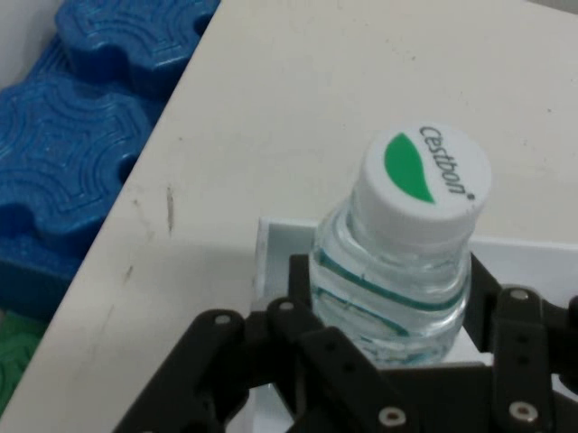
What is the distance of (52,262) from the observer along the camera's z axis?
1.226ft

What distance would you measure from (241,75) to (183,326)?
18.8 cm

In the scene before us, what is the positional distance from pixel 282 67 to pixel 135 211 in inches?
6.12

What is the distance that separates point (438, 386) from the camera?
0.375 feet

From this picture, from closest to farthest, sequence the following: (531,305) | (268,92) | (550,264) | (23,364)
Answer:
1. (531,305)
2. (550,264)
3. (268,92)
4. (23,364)

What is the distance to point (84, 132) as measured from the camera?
1.251ft

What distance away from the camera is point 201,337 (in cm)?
13.4

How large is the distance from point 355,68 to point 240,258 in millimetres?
179

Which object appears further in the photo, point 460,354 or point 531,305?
point 460,354

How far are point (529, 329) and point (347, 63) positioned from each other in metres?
0.318

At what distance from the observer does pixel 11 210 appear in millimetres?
357

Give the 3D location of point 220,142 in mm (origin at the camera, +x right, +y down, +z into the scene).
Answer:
(-45, -48, 359)

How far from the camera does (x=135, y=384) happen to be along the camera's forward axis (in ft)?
0.912

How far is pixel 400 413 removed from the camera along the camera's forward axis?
0.096m

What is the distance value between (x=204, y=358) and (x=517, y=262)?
0.187 m

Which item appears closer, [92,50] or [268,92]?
[268,92]

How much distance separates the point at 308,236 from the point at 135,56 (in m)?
0.255

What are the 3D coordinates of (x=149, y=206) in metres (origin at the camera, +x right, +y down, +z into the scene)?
(-0.084, -0.006, 0.330)

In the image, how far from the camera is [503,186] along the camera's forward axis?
36.6 centimetres

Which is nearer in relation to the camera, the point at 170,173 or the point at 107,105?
the point at 170,173

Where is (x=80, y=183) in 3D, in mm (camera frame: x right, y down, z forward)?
(-138, -21, 363)

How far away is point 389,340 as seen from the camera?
0.557ft

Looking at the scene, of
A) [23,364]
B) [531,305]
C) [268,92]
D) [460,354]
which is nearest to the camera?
[531,305]
